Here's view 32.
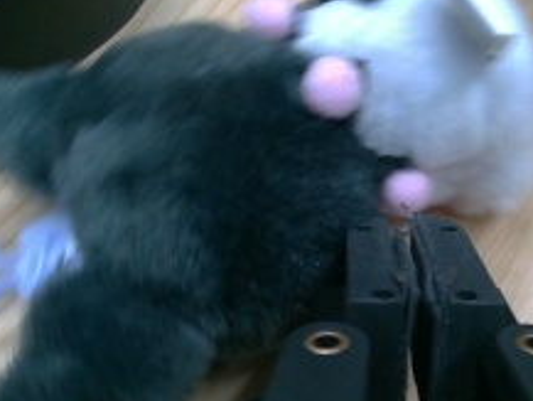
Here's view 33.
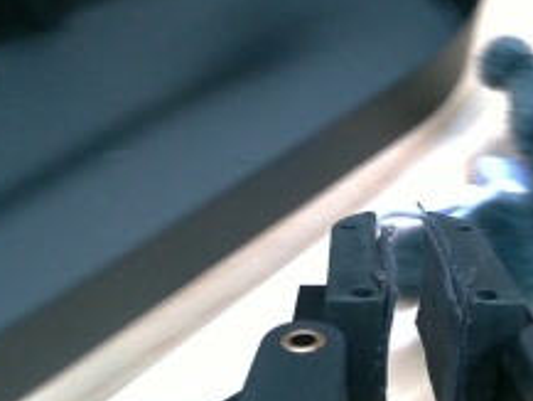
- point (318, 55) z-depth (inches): 8.3
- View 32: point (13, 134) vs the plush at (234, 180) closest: plush at (234, 180)
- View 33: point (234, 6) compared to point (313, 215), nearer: point (313, 215)
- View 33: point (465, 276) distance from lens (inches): 2.9
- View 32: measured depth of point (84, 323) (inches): 3.2
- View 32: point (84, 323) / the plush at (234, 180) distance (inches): 1.2
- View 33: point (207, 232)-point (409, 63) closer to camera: point (207, 232)
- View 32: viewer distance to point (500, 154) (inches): 3.7
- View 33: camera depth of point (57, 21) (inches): 9.4
